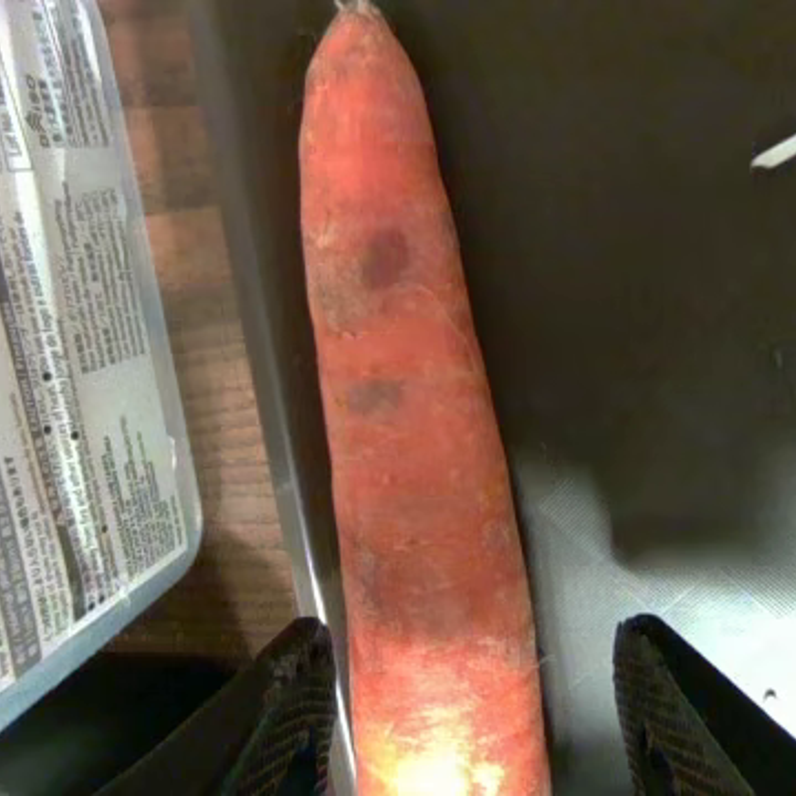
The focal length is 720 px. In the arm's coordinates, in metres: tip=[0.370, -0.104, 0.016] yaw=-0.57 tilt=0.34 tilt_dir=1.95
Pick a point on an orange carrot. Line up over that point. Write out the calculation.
Orange carrot: at (447, 697)
Going straight down, the gripper lands at: (467, 653)
Offset right in the image ≈ -0.002 m
Offset up in the image ≈ -0.005 m
Image right, in the arm's axes = (cos(yaw), sin(yaw)) = (cos(-0.57), sin(-0.57)) = (0.842, -0.540)
Image up, in the arm's axes = (-sin(yaw), cos(yaw)) = (0.540, 0.842)
Move = offset right × image right + offset up × image up = -0.002 × (0.842, -0.540) + (-0.005) × (0.540, 0.842) = (-0.004, -0.003) m
New position = tip + move = (0.370, -0.104) + (-0.004, -0.003) = (0.366, -0.107) m
Length of the move = √((-0.004)² + (-0.003)²) = 0.005 m
Lined up before the move (within 0.02 m)? 0.005 < 0.02, so yes
